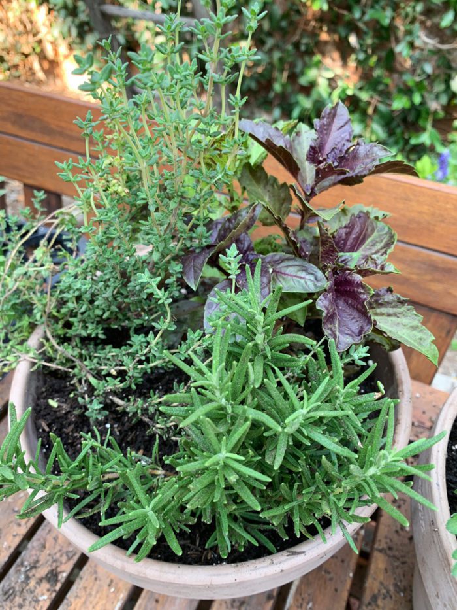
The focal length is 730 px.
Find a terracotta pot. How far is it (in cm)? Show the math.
Position in the image: (236, 571)
Opposite edges: (63, 532), (405, 444)
Span in pixels = sqrt((405 - 63)**2 + (532 - 444)**2) = 353 px
Physical span ~ 26.6 cm
Distance = focal length * physical span / span in pixels = 730 * 26.6 / 353 = 55.0 cm
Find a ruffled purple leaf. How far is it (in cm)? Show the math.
Position in the image: (345, 309)
Opposite edges: (344, 271), (346, 348)
Span in pixels = sqrt((346 - 344)**2 + (348 - 271)**2) = 77 px
Physical span ~ 6.3 cm
Distance = focal length * physical span / span in pixels = 730 * 6.3 / 77 = 59.7 cm
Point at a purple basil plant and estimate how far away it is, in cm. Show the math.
Position in the image: (316, 236)
Opposite edges: (255, 122), (386, 348)
Span in pixels = sqrt((386 - 255)**2 + (348 - 122)**2) = 261 px
Physical span ~ 22.6 cm
Distance = focal length * physical span / span in pixels = 730 * 22.6 / 261 = 63.2 cm
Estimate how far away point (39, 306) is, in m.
0.674
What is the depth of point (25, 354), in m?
0.654
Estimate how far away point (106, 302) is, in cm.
64.2
